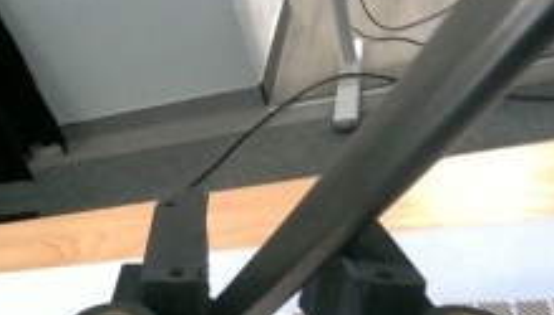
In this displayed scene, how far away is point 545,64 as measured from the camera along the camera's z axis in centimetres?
160.7

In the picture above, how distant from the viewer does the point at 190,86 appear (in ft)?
5.993

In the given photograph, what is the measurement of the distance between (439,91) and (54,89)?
1.983 meters

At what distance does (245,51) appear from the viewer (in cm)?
174.2

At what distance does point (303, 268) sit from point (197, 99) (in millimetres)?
1780

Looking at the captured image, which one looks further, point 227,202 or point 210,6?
point 210,6

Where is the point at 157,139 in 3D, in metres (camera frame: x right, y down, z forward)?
(-0.404, -0.058, 1.815)

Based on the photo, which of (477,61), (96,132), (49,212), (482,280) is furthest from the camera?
(96,132)

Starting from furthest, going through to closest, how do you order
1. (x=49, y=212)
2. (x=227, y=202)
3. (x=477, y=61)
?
(x=49, y=212) > (x=227, y=202) > (x=477, y=61)

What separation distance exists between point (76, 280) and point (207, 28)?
1.493 meters

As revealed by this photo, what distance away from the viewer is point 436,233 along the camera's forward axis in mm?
260

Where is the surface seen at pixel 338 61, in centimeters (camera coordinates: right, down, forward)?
(20.0, -31.9, 192.6)

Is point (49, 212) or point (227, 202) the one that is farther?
point (49, 212)

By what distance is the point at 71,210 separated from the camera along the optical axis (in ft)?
5.216

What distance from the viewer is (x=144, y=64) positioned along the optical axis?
1.790m

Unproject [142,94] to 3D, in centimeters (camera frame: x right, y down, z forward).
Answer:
(-46.2, -21.4, 185.1)

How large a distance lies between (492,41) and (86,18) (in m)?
1.816

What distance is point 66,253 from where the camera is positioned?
1.155ft

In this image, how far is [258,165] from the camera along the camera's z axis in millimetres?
1533

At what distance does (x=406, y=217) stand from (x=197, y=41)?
152.0 centimetres

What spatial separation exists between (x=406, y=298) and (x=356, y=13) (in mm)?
2167

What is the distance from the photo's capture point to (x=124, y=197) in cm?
157.8

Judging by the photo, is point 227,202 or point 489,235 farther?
point 227,202
